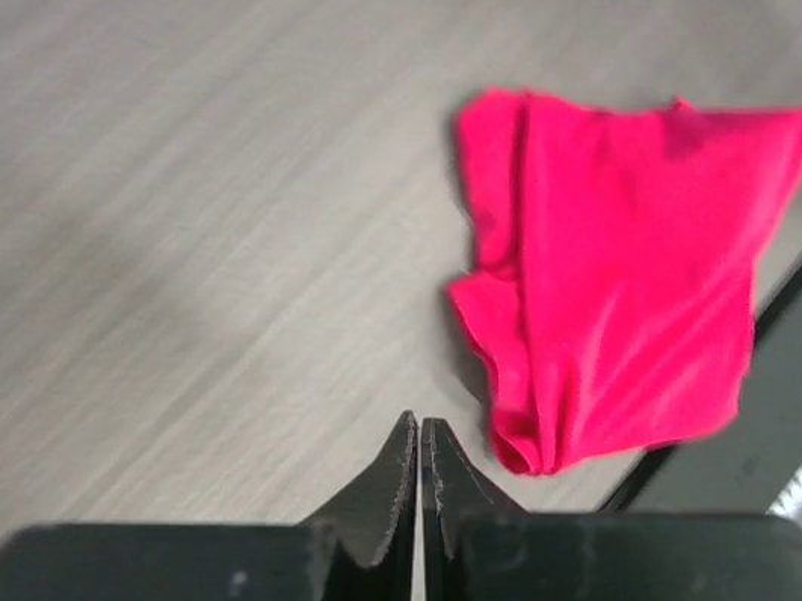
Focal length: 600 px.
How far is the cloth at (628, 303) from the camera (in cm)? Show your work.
Real size ≈ 18.5 cm
Edge pixels: (620, 450), (640, 114)
Apparent size = √((640 − 620)² + (450 − 114)²) = 337 px
Distance from the camera = focal length × real size ÷ apparent size = 600 × 18.5 ÷ 337 = 32.9 cm
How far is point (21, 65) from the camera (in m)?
0.239
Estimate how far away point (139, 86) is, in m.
0.255
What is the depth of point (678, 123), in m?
0.305
